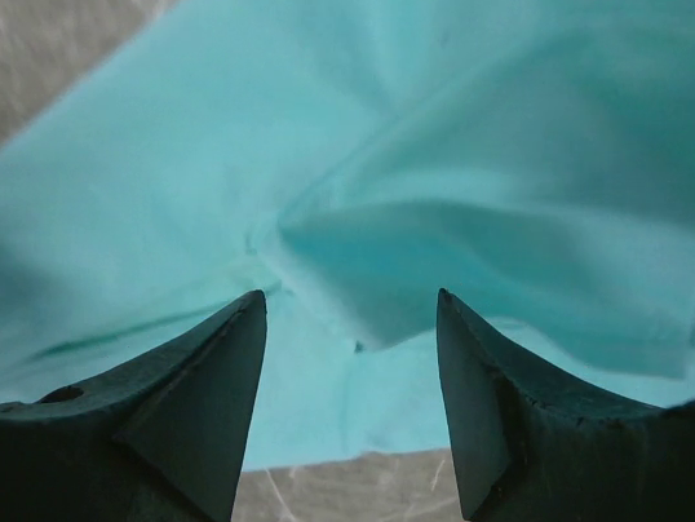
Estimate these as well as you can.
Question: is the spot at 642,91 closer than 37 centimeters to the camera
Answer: Yes

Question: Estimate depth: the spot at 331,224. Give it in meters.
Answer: 0.216 meters

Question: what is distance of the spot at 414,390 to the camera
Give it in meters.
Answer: 0.254 meters

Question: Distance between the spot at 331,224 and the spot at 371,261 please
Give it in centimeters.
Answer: 2.3 centimeters

